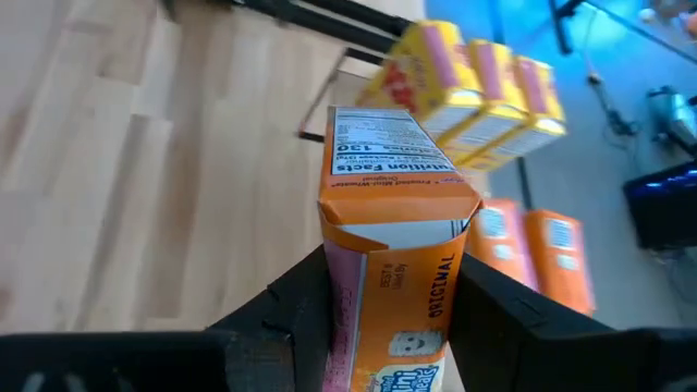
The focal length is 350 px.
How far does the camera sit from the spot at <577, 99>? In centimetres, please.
Approx. 259.2 centimetres
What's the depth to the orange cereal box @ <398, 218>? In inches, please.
Approx. 3.0 inches
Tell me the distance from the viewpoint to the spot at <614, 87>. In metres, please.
Approx. 2.894 metres
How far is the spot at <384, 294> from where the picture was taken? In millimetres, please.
Approx. 80 millimetres
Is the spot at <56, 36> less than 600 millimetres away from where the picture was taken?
Yep
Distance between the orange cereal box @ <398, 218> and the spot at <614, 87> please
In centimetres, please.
Approx. 364.9 centimetres
